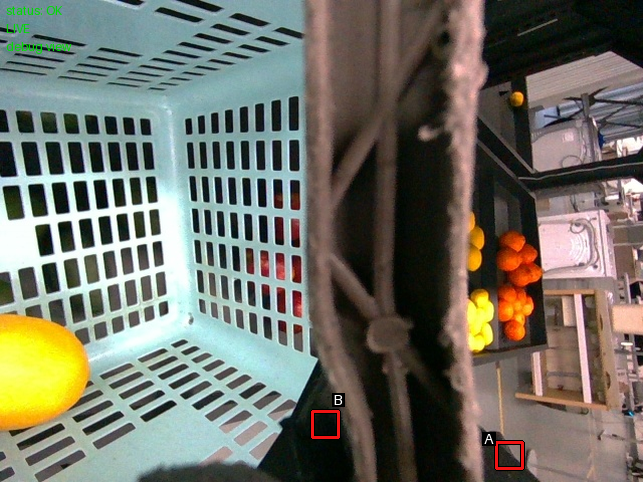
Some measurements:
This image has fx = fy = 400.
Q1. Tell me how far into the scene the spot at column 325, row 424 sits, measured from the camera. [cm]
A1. 6.1 cm

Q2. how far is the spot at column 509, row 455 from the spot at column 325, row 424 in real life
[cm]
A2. 2.7 cm

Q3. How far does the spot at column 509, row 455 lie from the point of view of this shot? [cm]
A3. 5.8 cm

